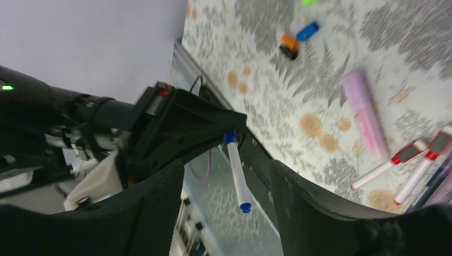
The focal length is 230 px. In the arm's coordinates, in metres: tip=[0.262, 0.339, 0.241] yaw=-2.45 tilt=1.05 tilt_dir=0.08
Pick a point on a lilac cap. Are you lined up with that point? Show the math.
Lilac cap: at (355, 86)
Where the gripper would land if lowered straight down: (387, 105)
Gap right in the picture: about -0.034 m
Gap up in the picture: about 0.020 m
Picture right, in the arm's axes = (cos(yaw), sin(yaw)) = (cos(-2.45), sin(-2.45)) = (-0.770, -0.638)
Picture up, in the arm's axes = (-sin(yaw), cos(yaw)) = (0.638, -0.770)
Move = gap right * picture right + gap up * picture up = -0.034 * (-0.770, -0.638) + 0.020 * (0.638, -0.770) = (0.039, 0.006) m
Target = tip + move = (0.262, 0.339) + (0.039, 0.006) = (0.301, 0.345) m
Distance to move = sqrt(0.039^2 + 0.006^2) = 0.039 m
Lined up (within 0.02 m)? 0.039 >= 0.02, so no
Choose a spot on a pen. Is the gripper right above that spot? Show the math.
Pen: at (440, 175)
Where the gripper would land if lowered straight down: (387, 105)
Gap right in the picture: about 0.065 m
Gap up in the picture: about -0.062 m
Picture right, in the arm's axes = (cos(yaw), sin(yaw)) = (cos(-2.45), sin(-2.45)) = (-0.770, -0.638)
Picture up, in the arm's axes = (-sin(yaw), cos(yaw)) = (0.638, -0.770)
Move = gap right * picture right + gap up * picture up = 0.065 * (-0.770, -0.638) + (-0.062) * (0.638, -0.770) = (-0.090, 0.006) m
Target = tip + move = (0.262, 0.339) + (-0.090, 0.006) = (0.172, 0.345) m
Distance to move = sqrt((-0.090)^2 + 0.006^2) = 0.090 m
Lined up (within 0.02 m)? 0.090 >= 0.02, so no
